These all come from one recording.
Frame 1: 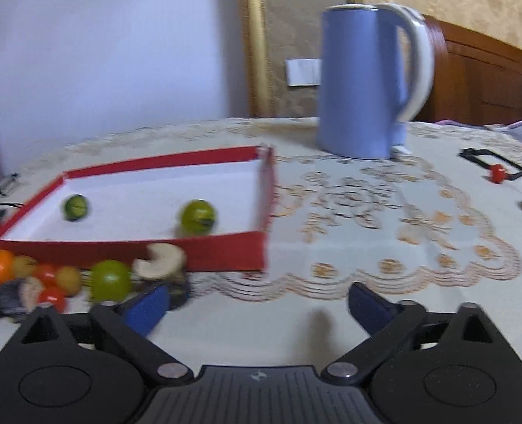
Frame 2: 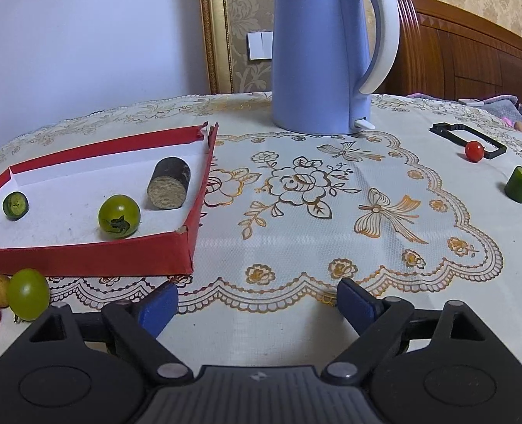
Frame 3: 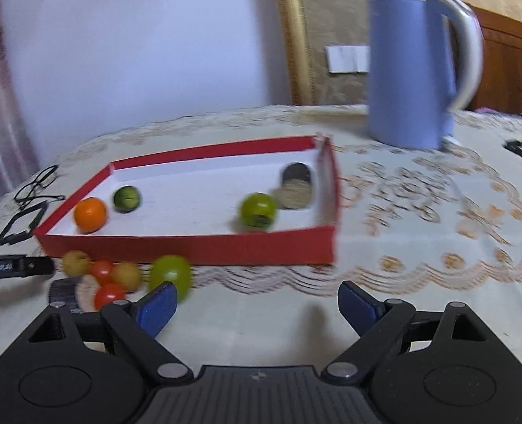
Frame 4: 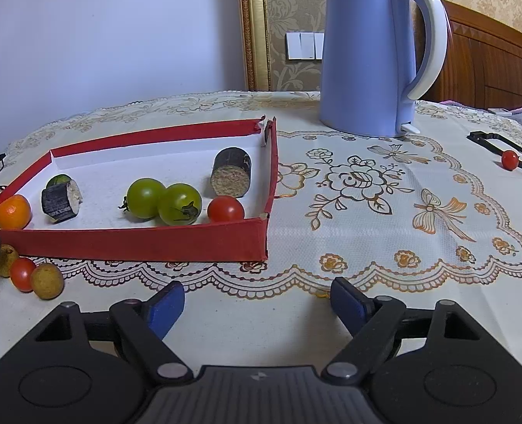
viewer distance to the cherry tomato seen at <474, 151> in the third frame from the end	287 millimetres
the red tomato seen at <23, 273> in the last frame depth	158 millimetres
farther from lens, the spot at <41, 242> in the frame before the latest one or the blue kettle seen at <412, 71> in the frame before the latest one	The blue kettle seen at <412, 71> in the frame before the latest one
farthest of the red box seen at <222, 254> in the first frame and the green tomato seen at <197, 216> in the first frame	The green tomato
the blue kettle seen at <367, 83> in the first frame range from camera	348 millimetres
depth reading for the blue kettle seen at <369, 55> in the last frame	309 millimetres
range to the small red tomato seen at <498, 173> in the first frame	300 millimetres
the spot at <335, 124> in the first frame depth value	401 millimetres
